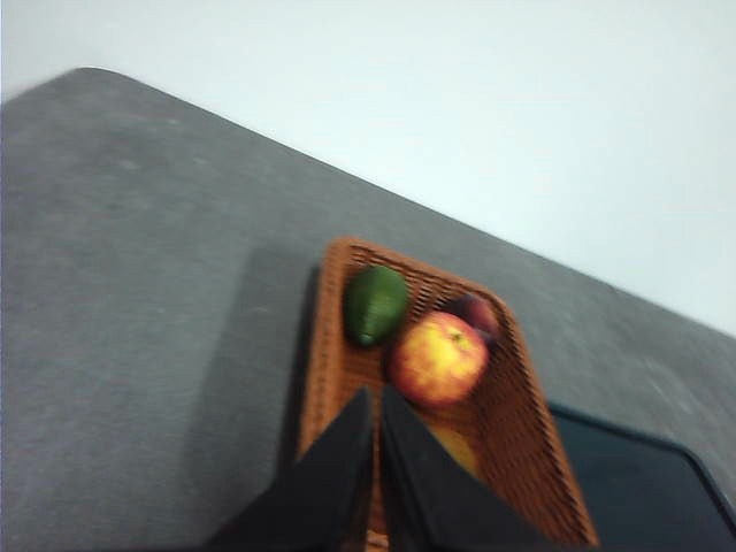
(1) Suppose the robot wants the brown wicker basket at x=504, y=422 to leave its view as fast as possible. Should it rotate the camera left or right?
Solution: left
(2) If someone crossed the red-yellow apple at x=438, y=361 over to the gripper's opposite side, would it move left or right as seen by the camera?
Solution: left
